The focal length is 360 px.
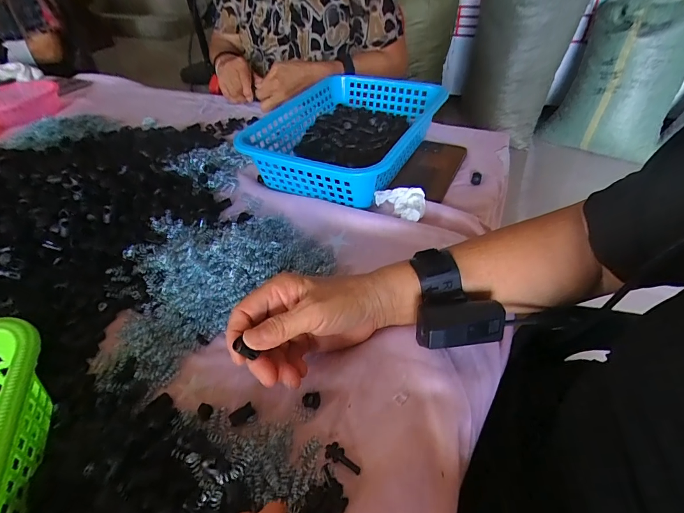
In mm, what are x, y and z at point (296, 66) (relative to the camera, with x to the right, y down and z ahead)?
(-94, -392, 743)

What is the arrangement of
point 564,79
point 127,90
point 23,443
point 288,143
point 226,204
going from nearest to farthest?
1. point 23,443
2. point 226,204
3. point 288,143
4. point 127,90
5. point 564,79

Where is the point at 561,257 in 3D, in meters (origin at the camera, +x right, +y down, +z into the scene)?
(0.190, 0.001, 0.313)

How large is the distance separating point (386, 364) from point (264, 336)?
0.110 meters

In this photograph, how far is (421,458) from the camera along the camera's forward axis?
252mm

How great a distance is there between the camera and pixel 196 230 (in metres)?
0.438

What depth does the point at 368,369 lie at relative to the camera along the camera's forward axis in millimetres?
312

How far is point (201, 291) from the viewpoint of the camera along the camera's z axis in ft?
1.177

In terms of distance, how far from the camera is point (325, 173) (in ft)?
1.393

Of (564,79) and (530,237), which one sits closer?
(530,237)

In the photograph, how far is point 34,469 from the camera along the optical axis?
0.813 ft

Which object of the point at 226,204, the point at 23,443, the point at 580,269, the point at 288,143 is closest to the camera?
the point at 23,443

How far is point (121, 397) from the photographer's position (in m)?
0.297

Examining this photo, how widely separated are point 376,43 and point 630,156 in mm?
1226

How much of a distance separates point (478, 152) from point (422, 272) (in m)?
0.348

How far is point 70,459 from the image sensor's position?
25.7 cm

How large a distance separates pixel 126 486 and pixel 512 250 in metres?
0.339

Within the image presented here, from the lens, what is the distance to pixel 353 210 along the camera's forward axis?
460mm

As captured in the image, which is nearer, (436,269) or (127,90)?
(436,269)

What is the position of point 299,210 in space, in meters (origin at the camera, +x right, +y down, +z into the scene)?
(-0.057, -0.062, 0.481)

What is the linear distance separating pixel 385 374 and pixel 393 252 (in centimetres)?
15.7

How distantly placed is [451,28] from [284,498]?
6.807 feet

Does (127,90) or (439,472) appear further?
(127,90)
